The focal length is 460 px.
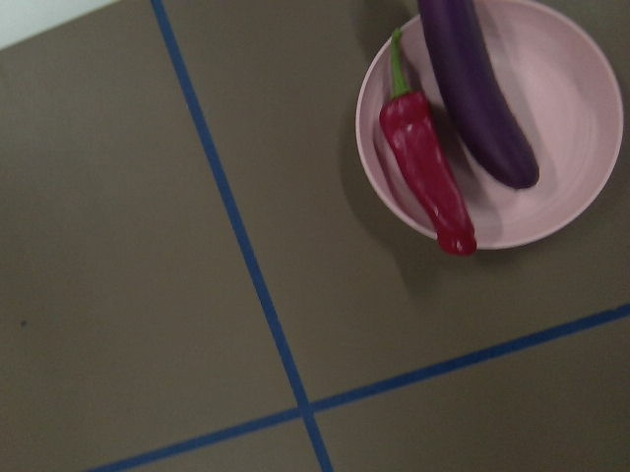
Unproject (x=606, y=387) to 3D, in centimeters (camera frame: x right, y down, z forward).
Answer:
(24.4, 12.6, 38.0)

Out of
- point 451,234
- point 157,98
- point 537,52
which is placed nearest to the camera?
point 451,234

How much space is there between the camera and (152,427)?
1.365 feet

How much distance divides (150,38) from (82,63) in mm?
67

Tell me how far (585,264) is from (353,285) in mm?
193

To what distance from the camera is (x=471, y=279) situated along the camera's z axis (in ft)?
1.273

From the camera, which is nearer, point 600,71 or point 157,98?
point 600,71

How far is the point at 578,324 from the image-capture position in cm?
38.1

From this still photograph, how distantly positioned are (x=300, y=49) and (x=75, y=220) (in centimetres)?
25.5

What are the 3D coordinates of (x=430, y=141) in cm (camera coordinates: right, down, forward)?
(8.8, -7.4, 34.8)

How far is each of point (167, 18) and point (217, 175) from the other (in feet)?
0.482

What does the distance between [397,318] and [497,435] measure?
0.131 metres

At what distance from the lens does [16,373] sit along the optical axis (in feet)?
1.399

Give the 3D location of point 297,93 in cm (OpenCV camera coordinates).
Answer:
(-1.5, -12.5, 39.7)

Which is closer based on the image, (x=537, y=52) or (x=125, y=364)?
(x=537, y=52)

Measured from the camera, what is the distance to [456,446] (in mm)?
393

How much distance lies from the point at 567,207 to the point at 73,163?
1.394 ft

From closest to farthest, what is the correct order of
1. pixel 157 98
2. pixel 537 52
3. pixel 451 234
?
pixel 451 234 < pixel 537 52 < pixel 157 98

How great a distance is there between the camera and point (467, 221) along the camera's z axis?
0.342 meters

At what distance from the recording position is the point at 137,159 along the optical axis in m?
0.411

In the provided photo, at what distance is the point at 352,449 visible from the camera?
401 mm

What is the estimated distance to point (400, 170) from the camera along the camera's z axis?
0.362 m
